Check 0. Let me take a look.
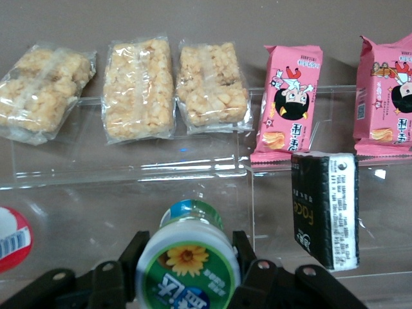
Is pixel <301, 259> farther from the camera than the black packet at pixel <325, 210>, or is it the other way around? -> pixel <301, 259>
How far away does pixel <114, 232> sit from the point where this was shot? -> ~28.0 cm
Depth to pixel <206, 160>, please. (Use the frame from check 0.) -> ~28.7 cm
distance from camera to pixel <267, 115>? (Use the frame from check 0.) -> ~23.0 cm
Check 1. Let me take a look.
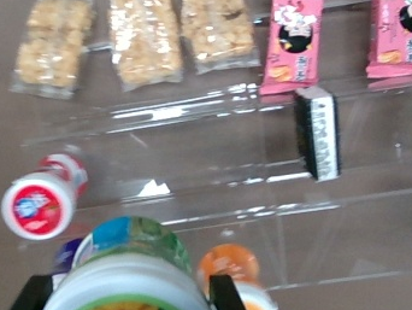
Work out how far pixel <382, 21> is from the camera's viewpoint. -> ~45.2 cm
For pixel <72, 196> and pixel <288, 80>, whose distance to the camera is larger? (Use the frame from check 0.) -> pixel <72, 196>
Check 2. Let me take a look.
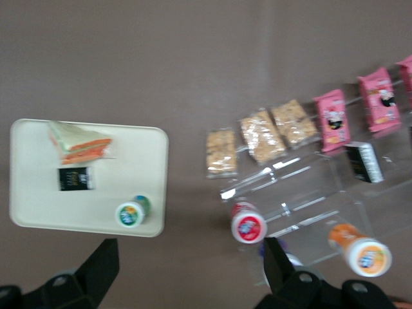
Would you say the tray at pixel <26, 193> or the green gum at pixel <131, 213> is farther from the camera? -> the tray
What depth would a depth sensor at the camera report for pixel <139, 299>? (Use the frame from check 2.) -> ~61.9 cm
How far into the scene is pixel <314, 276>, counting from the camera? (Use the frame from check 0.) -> ~9.6 cm
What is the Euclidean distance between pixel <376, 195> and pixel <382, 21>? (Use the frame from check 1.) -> ~21.1 cm
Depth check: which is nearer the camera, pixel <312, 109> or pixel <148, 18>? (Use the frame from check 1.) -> pixel <312, 109>
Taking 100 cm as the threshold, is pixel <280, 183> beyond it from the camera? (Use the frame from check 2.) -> no
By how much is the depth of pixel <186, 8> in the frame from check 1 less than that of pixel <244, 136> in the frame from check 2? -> 8.9 cm
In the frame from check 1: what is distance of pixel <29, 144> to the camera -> ~52.9 cm
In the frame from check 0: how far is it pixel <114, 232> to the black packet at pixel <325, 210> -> ~22.5 cm
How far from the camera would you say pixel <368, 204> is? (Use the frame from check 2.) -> ~58.1 cm
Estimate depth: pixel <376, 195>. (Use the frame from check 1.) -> ~56.5 cm
